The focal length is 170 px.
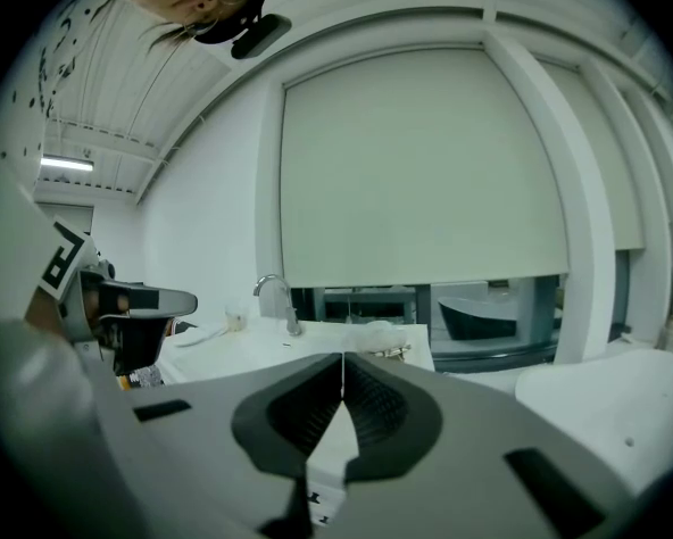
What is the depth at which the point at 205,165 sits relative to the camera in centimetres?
104.7

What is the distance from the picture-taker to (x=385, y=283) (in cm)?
76.8

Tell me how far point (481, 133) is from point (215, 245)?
1.611 m

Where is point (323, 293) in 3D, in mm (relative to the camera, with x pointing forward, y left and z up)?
(1529, 119, -221)

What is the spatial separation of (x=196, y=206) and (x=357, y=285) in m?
1.344

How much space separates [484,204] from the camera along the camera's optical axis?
572 mm

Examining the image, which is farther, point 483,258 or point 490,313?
point 490,313

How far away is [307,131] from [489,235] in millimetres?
1154

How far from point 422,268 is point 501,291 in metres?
3.771

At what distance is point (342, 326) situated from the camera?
0.669 m

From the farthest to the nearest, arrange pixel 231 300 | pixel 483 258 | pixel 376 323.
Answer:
pixel 231 300 → pixel 483 258 → pixel 376 323

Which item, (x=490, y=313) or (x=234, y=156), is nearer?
(x=234, y=156)

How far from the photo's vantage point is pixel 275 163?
94.9 cm

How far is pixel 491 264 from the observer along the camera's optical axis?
580 mm

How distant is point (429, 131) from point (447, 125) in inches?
4.08

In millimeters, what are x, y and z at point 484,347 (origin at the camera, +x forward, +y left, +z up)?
(845, -969, -522)

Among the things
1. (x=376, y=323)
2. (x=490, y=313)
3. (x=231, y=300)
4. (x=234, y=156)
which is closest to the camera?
(x=376, y=323)

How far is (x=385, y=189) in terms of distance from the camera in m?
0.739

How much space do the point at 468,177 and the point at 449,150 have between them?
0.162 m

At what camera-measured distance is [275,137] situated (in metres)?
0.934

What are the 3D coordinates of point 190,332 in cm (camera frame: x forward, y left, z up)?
(62.1, 66.2, -28.6)

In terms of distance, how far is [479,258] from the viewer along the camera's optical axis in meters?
0.601

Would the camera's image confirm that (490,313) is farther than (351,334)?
Yes
